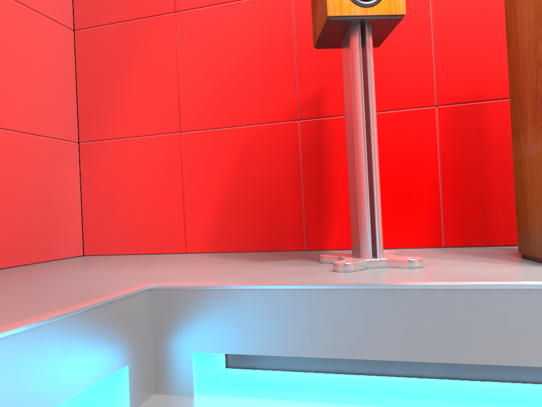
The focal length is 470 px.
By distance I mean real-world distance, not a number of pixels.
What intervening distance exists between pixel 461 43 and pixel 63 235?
67.3 inches

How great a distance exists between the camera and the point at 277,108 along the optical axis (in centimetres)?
182

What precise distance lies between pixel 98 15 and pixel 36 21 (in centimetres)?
27

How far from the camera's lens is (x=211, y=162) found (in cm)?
190

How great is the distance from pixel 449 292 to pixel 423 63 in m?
1.04

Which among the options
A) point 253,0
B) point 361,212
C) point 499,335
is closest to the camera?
point 499,335

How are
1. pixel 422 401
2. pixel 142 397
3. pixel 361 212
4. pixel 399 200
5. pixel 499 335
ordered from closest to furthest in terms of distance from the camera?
pixel 499 335, pixel 422 401, pixel 142 397, pixel 361 212, pixel 399 200

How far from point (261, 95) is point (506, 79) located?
876mm

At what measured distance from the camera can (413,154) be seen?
66.3 inches

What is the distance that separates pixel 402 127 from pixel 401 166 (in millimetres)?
141

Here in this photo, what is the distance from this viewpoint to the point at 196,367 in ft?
3.54

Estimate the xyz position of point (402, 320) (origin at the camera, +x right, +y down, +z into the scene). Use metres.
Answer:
(0.26, 0.23, 0.93)

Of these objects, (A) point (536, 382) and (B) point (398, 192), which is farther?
(B) point (398, 192)

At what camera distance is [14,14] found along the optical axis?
1.77 meters

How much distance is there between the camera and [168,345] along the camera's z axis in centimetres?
108

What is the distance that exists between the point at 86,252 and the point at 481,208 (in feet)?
5.30

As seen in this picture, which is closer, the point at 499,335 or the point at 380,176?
the point at 499,335

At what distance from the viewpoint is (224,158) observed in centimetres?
189

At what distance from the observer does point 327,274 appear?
1132mm

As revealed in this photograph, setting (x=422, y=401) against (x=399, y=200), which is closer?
(x=422, y=401)

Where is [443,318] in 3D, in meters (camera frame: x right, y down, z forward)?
(0.33, 0.22, 0.91)

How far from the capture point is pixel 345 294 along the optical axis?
3.16ft

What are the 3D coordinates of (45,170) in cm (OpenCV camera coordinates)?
(-90, -13, 188)
